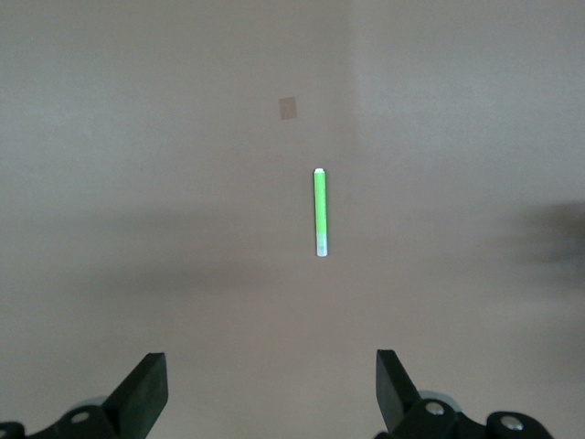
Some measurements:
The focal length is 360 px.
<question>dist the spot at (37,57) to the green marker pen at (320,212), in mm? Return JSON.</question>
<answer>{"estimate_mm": 461}</answer>
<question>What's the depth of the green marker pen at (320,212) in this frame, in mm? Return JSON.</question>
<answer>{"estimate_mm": 533}</answer>
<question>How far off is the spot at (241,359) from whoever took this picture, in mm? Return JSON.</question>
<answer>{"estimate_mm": 584}</answer>
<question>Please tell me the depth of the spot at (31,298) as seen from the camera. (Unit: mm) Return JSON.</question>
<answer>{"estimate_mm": 568}</answer>
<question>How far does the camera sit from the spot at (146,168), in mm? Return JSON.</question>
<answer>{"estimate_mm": 528}</answer>
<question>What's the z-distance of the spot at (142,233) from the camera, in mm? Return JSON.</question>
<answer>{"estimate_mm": 546}</answer>
